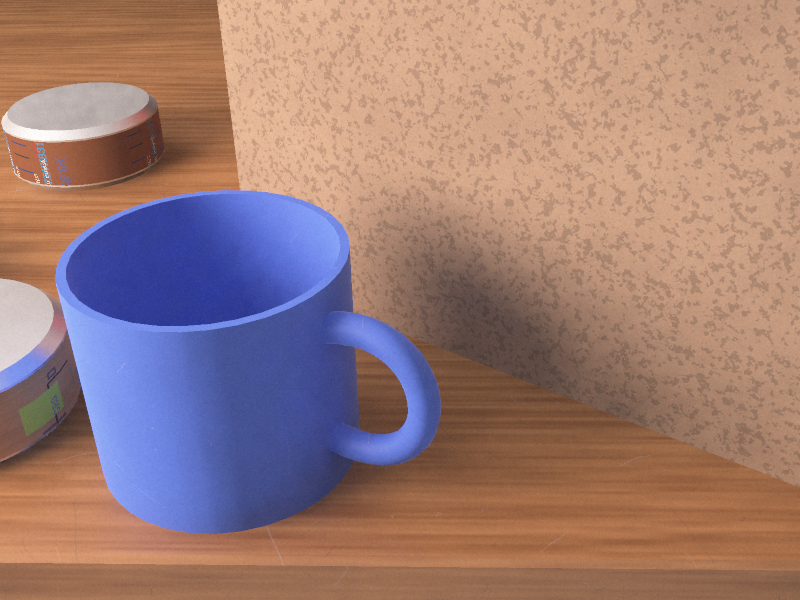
<question>Say which is nearer to the lens: the mug near (233, 384) or the can near (83, 136).</question>
<answer>mug</answer>
<question>I'd like the distance from the camera to the surface at (361, 377). Measure in cm. Leave out the unit.</question>
<answer>36.5</answer>
<question>Of the two, the surface at (52, 280) and the surface at (474, 268), which is closest to the camera?</question>
<answer>surface at (474, 268)</answer>
<question>What's the distance from my viewpoint to the surface at (634, 164) (cm)? Leave out the unit.</question>
<answer>29.3</answer>
<question>In terms of depth, which comes first from the camera: the surface at (706, 440) or the surface at (0, 15)?</question>
<answer>surface at (706, 440)</answer>
